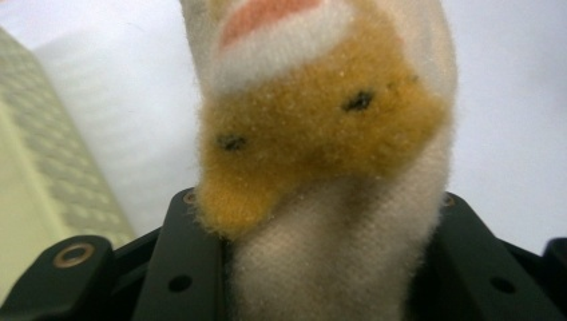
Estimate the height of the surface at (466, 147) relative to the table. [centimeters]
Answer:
0.0 cm
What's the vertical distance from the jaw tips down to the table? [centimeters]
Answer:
9.1 cm
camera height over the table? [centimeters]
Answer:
19.9 cm
